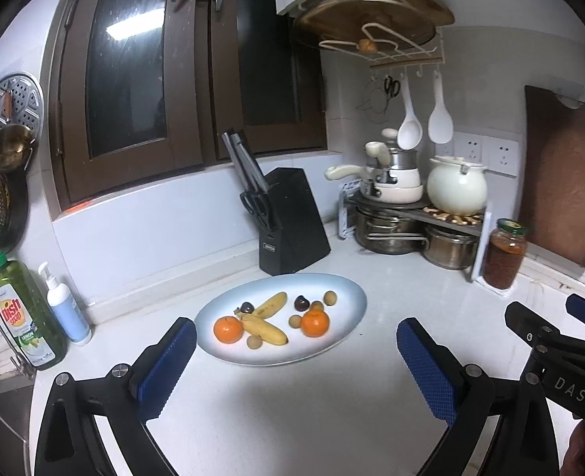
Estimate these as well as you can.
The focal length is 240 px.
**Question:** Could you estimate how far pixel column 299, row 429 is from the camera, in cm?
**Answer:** 21.9 cm

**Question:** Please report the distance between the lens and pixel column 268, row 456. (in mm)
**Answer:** 186 mm

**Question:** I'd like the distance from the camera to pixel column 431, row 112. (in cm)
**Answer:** 48.2 cm

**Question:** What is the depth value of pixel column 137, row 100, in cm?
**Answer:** 37.9 cm

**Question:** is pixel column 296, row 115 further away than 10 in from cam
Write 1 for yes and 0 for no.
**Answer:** 1

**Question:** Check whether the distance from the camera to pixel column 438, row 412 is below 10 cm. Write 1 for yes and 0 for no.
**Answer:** 1

